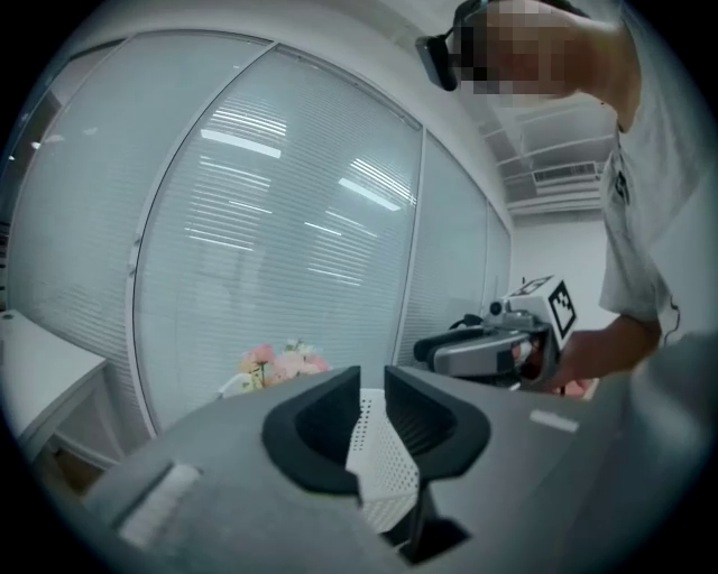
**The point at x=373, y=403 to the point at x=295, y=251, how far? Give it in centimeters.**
54.8 cm

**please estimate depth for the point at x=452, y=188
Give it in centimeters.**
113.2 cm

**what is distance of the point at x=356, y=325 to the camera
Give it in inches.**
29.4 in

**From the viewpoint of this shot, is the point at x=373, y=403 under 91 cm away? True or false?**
true

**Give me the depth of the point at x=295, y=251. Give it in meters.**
0.592 m

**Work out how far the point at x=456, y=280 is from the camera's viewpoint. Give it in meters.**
1.161 m

